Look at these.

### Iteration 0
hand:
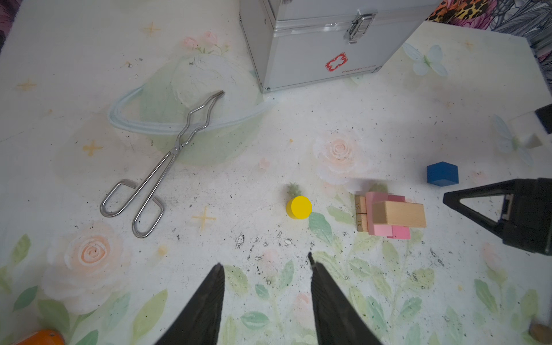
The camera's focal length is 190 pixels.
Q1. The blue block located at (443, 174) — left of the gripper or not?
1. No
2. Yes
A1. 1.

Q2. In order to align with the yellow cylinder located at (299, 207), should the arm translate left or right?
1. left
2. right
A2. 2.


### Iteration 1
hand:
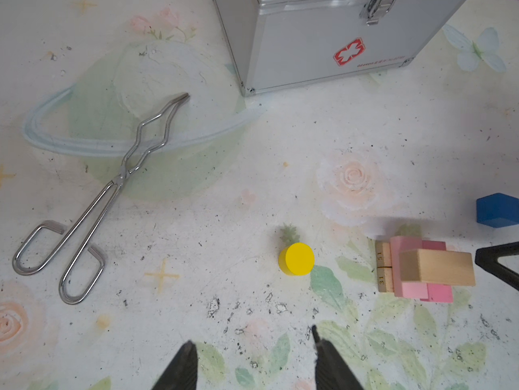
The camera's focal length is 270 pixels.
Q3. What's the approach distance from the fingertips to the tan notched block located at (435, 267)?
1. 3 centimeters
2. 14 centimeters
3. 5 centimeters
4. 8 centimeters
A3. 2.


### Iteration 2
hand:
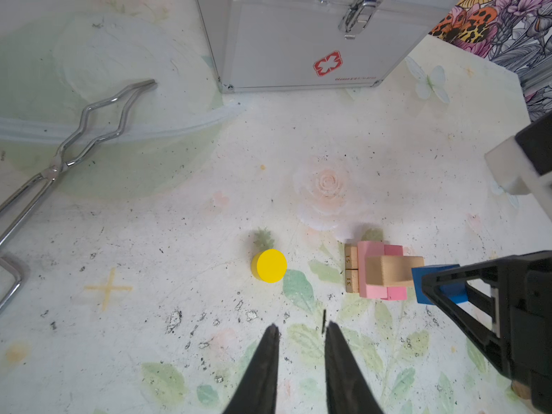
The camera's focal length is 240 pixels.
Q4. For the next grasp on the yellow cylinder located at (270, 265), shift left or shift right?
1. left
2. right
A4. 1.


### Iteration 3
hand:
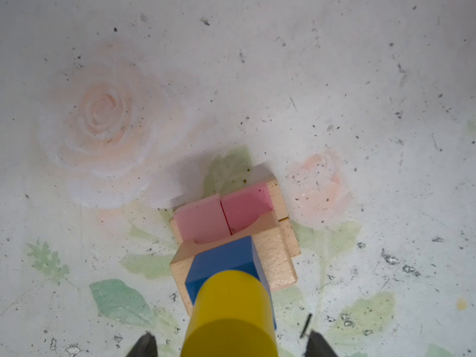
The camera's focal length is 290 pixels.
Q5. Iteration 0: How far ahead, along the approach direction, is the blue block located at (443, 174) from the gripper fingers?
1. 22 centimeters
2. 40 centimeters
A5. 1.

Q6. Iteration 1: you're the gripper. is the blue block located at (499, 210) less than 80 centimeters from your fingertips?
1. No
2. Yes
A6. 2.

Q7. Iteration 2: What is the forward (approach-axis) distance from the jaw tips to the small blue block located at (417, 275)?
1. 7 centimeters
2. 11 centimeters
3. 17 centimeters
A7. 2.

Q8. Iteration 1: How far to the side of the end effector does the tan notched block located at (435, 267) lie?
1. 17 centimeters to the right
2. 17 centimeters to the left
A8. 1.

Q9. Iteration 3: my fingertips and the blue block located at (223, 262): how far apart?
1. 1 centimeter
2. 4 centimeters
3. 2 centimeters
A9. 2.

